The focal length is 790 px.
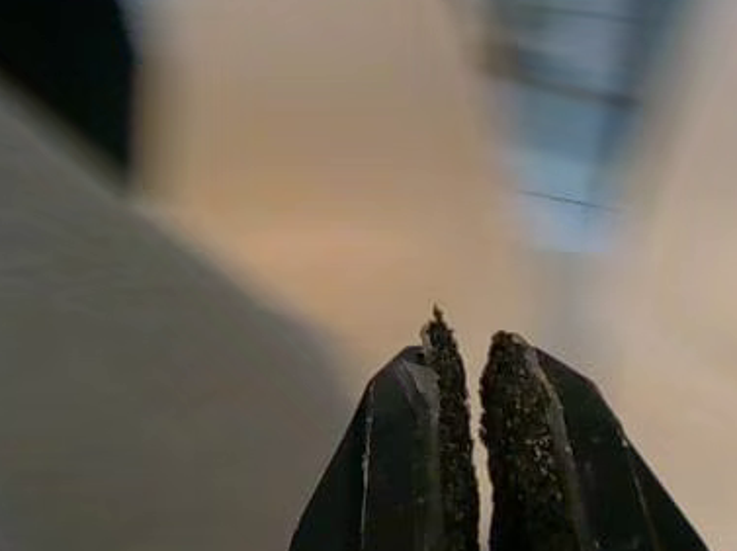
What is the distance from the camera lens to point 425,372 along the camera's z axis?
9.5 centimetres

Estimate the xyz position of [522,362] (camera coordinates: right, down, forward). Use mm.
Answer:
(19, 11, 97)

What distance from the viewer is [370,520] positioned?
7.3 centimetres

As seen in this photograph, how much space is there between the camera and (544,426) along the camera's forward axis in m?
0.084

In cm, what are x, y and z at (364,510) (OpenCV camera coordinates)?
(0.0, 2.2, 7.5)

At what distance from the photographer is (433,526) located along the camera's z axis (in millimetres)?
73

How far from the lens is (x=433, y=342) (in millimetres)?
103

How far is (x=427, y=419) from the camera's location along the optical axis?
0.086 meters

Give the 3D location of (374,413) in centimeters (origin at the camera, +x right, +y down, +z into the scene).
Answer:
(0.1, 1.5, 8.7)

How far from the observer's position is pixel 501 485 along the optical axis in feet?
0.275

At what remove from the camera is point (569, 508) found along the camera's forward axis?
0.074 meters

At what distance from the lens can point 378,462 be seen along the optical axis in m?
0.080
